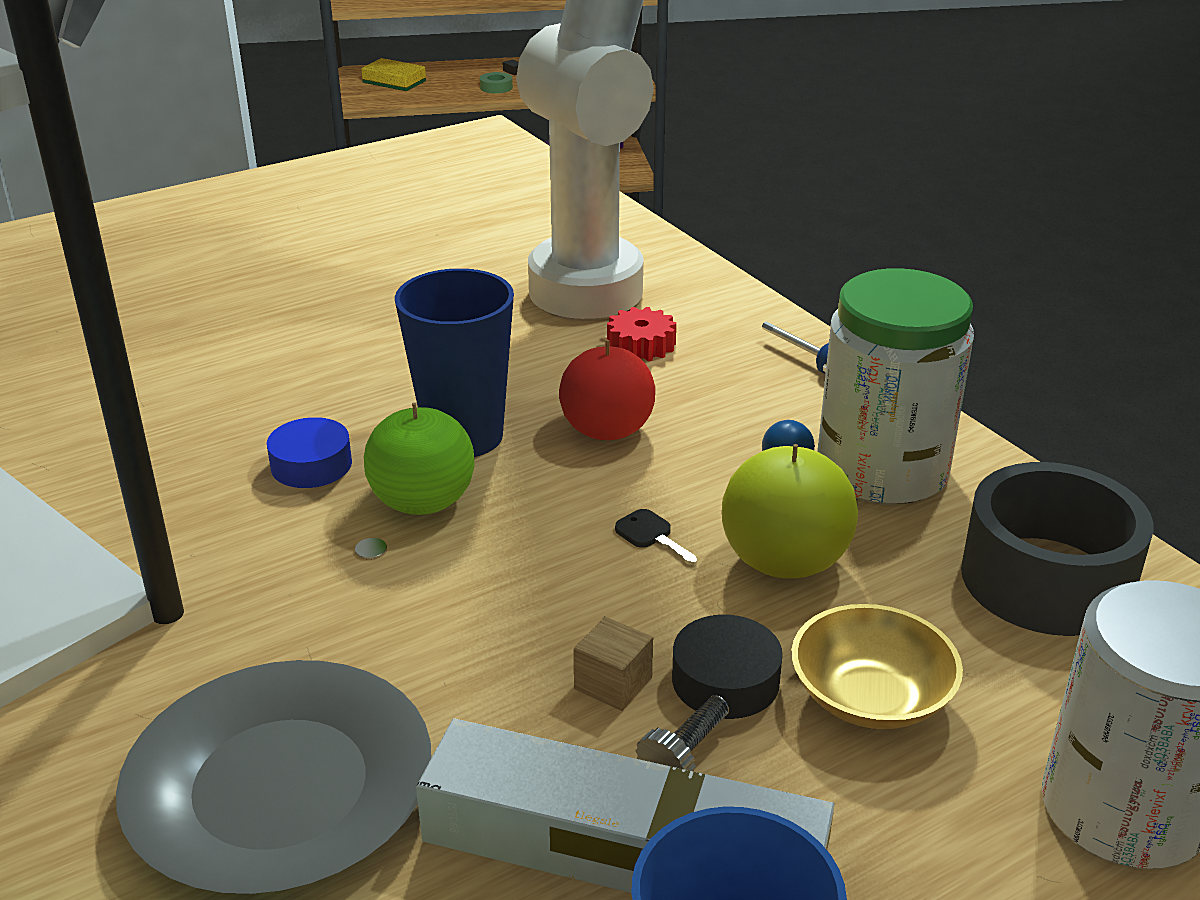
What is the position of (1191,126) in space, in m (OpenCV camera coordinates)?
(1.425, -0.779, 3.338)

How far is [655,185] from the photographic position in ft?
8.49

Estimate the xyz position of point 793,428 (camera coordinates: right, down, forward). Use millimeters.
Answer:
(118, -13, 848)

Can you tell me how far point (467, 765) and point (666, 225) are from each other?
65.0cm

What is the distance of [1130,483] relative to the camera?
6.943 feet

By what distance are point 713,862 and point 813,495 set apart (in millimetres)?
253

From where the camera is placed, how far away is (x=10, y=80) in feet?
1.89

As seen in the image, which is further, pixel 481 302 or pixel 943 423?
pixel 481 302

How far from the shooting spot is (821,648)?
2.340 ft

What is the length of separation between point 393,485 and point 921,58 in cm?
329.9

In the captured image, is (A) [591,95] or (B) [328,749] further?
(A) [591,95]

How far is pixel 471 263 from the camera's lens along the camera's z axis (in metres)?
1.10

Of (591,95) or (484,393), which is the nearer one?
(484,393)

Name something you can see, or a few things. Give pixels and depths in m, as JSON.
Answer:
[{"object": "cap", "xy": [727, 664], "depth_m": 0.691}, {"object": "key", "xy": [650, 532], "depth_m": 0.808}]

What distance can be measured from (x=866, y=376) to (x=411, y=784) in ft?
1.13

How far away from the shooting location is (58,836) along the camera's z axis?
0.63 meters

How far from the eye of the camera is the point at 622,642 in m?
0.69

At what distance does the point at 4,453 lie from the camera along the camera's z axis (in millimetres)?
883
